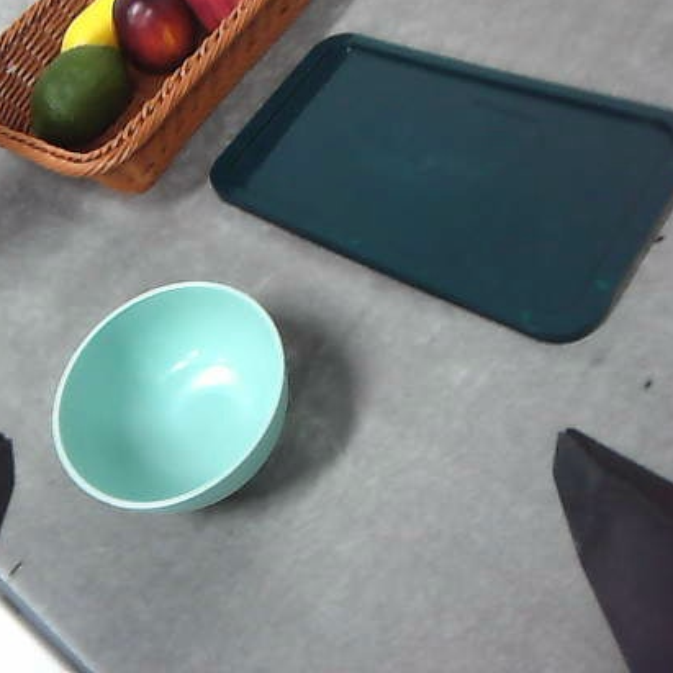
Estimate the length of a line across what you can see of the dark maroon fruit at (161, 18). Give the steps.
Actual size ≈ 5.8 cm
Endpoints: (122, 46), (186, 1)
Apparent size = √((186 - 122)² + (46 - 1)²) = 78 px
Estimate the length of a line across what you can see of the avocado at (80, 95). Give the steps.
Actual size ≈ 5.9 cm
Endpoints: (49, 63), (110, 125)
Apparent size = √((110 - 49)² + (125 - 63)²) = 87 px
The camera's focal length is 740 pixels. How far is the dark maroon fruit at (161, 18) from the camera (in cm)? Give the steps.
Depth = focal length · actual size / apparent size = 740 · 5.8 / 78 = 55.0 cm
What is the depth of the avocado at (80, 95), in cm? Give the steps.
Depth = focal length · actual size / apparent size = 740 · 5.9 / 87 = 50.2 cm
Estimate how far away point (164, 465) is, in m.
0.385
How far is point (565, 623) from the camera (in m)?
0.307
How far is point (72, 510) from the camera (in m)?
0.402
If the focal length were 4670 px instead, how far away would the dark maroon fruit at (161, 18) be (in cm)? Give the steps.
Depth = focal length · actual size / apparent size = 4670 · 5.8 / 78 = 347.3 cm
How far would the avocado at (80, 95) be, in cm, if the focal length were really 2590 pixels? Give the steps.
Depth = focal length · actual size / apparent size = 2590 · 5.9 / 87 = 175.6 cm
